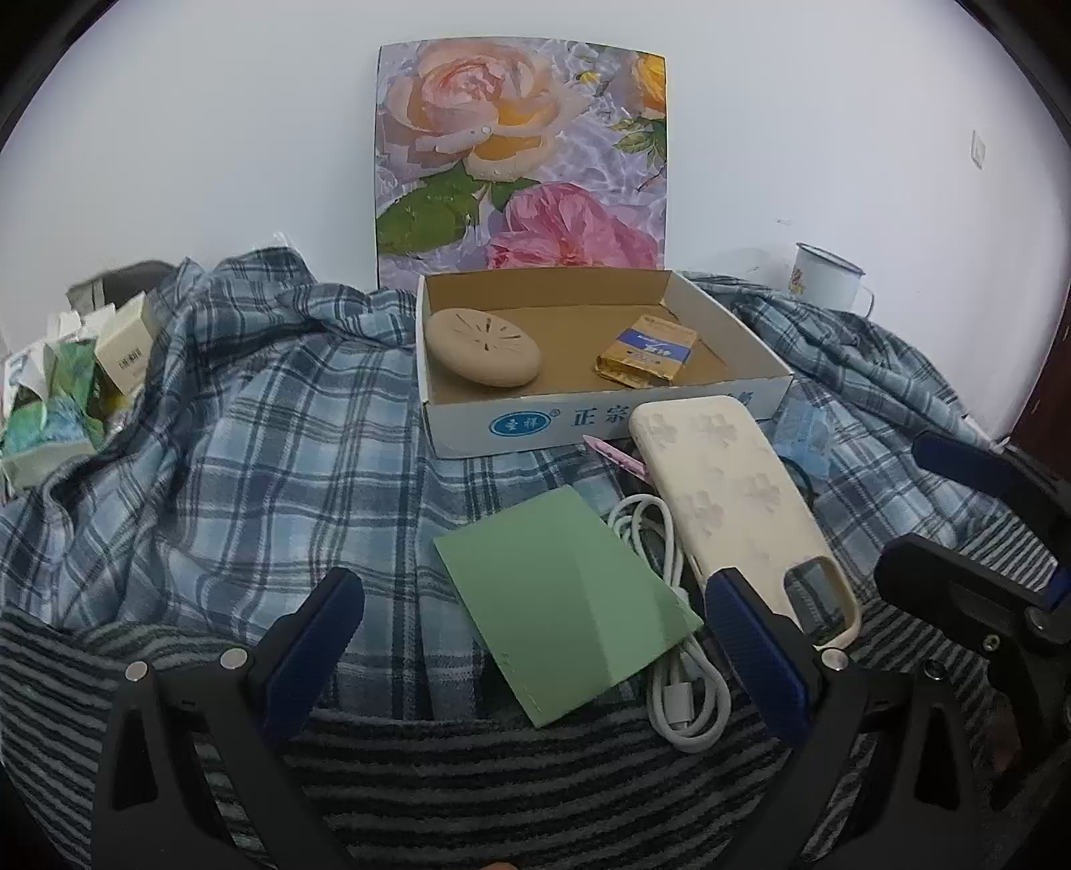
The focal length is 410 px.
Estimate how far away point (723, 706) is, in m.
0.10
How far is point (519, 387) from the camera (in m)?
0.26
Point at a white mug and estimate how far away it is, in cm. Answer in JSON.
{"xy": [827, 282], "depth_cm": 38.3}
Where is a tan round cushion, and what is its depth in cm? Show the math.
Pixel: (477, 345)
Edges: (425, 327), (539, 368)
Span in the image = sqrt((539 - 425)^2 + (368 - 327)^2) = 121 px
Physical span ≈ 7.8 cm
Distance from the camera = focal length * physical span / span in the image = 410 * 7.8 / 121 = 26.4 cm
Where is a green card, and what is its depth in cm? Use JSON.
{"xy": [567, 608], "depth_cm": 13.8}
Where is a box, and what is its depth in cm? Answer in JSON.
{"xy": [574, 309], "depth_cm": 35.5}
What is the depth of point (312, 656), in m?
0.07
